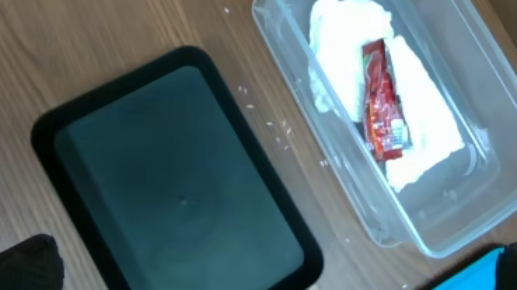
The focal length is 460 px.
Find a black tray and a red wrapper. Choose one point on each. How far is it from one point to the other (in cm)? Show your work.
Black tray: at (175, 219), depth ≈ 46.0 cm
Red wrapper: at (381, 100), depth ≈ 50.1 cm
Gap across the image ≈ 24.8 cm
Depth gap = 50.1 − 46.0 = 4.1 cm
Straight-line distance = √(gap across the image² + depth gap²) = √(24.8² + 4.1²) = 25.1 cm
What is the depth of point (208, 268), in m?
0.457
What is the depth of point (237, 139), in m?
0.490
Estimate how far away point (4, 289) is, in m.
0.076
